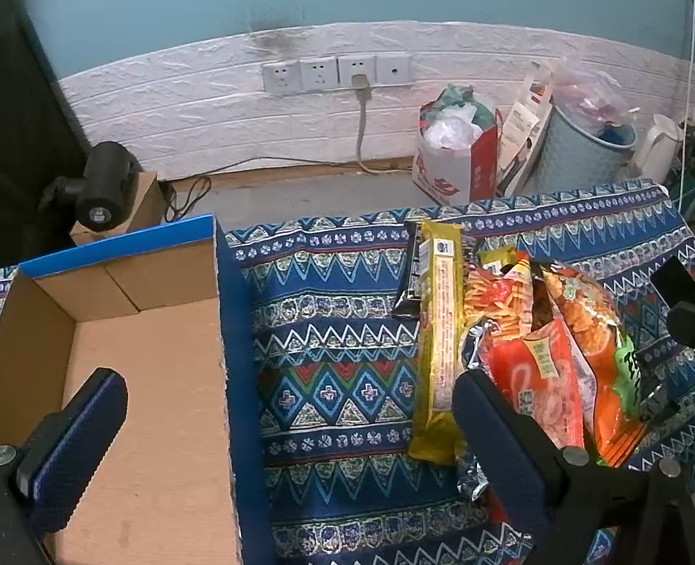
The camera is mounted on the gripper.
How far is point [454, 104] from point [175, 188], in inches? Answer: My estimate is 29.8 inches.
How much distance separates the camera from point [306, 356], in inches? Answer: About 13.2 inches.
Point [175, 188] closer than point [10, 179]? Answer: no
